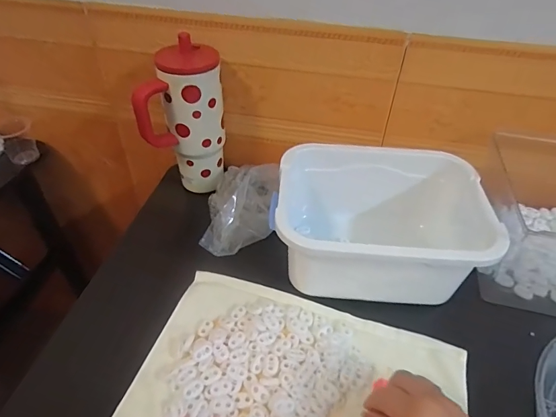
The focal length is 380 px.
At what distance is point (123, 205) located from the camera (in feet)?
2.735

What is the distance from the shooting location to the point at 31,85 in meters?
0.700

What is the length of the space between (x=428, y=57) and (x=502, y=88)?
0.112m

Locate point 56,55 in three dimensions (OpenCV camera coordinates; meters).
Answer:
(-0.360, -0.249, 0.613)

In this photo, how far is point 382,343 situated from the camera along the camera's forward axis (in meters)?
0.437

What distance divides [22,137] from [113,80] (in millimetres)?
201

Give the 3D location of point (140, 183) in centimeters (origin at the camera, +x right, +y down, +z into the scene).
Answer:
(-27.7, -5.0, 76.2)

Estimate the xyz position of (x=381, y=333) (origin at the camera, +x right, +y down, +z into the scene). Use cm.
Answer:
(12.3, 14.8, 44.7)

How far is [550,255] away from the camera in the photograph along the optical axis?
20.48 inches

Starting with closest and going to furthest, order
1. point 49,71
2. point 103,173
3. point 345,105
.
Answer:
point 345,105 → point 49,71 → point 103,173

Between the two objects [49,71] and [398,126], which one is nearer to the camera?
[398,126]

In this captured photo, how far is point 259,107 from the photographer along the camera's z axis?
60.4cm

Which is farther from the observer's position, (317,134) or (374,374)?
(317,134)

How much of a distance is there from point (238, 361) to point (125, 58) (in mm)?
515

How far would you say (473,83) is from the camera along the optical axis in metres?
0.518

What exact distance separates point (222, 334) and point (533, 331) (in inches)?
14.81

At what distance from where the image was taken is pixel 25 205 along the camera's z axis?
733 millimetres

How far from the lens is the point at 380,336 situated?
444 mm

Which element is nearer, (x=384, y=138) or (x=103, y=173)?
(x=384, y=138)

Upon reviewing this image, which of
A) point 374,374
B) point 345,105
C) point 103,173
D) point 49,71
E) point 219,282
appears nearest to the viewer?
point 374,374

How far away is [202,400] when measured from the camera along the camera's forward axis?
1.249 ft

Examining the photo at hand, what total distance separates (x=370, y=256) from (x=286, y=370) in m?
0.151

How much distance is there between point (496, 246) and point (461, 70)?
0.836ft
